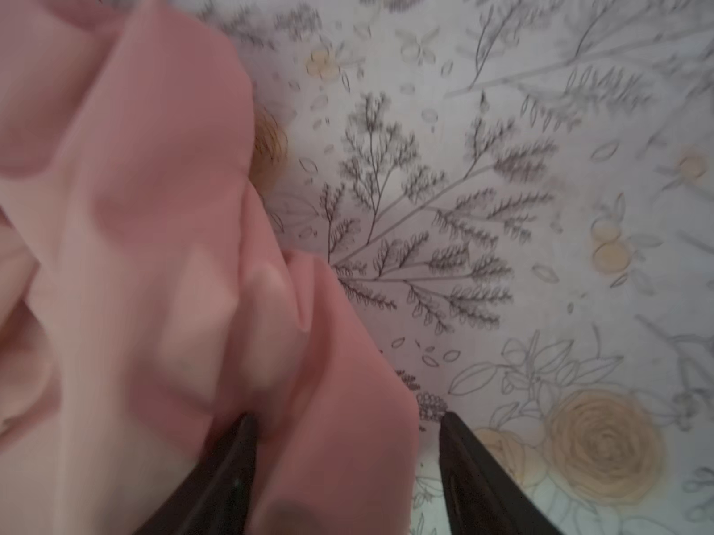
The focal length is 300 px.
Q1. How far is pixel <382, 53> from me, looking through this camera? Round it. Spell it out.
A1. six inches

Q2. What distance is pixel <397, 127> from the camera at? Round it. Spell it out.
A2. five inches

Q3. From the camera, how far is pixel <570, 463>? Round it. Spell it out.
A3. five inches

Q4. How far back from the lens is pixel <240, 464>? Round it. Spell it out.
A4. three inches

